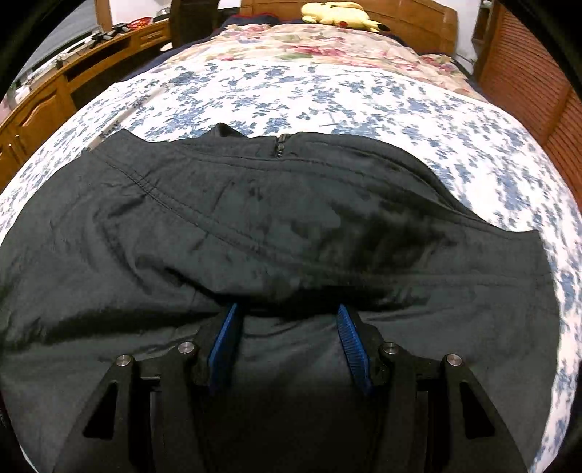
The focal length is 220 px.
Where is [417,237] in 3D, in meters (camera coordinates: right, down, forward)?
(0.068, -0.007, 0.110)

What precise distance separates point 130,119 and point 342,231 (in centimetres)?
34.1

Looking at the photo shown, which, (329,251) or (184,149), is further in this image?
(184,149)

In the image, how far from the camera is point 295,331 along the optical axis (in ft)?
0.34

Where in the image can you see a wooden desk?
(54, 94)

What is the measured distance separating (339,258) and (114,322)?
12.0 centimetres

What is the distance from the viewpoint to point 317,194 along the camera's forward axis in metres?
0.10

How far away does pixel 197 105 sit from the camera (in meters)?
0.23

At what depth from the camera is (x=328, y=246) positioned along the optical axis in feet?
0.33

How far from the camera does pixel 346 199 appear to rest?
103 millimetres

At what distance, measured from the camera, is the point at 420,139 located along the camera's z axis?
207 millimetres

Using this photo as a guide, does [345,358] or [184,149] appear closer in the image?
[345,358]

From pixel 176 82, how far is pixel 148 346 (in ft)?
1.38

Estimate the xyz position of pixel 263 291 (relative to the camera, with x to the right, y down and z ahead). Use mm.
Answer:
(-12, 17, 98)

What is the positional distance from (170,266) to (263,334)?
56 mm

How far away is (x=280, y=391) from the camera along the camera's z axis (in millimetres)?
83

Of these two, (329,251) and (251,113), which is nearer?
(329,251)

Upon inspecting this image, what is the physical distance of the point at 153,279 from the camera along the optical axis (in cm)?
10.1
